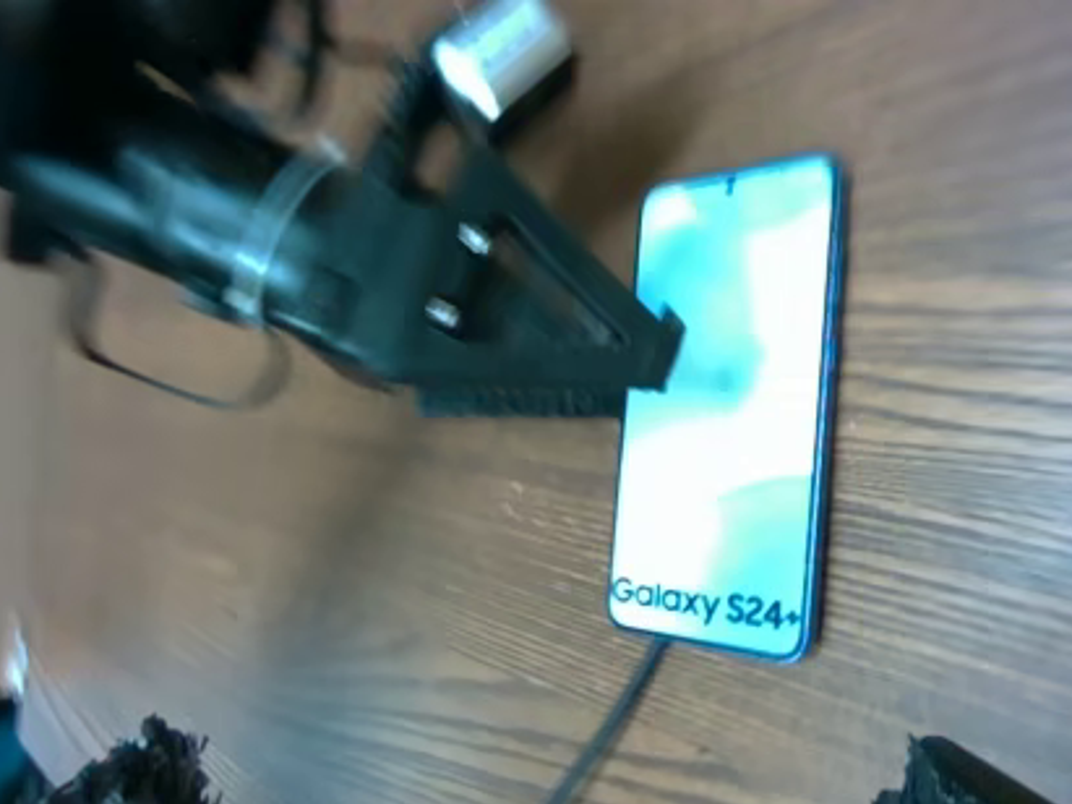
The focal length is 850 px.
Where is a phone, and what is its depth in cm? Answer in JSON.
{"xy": [723, 460], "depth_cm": 27.7}
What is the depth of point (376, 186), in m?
0.230
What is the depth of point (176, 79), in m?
0.256
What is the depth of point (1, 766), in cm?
93.0
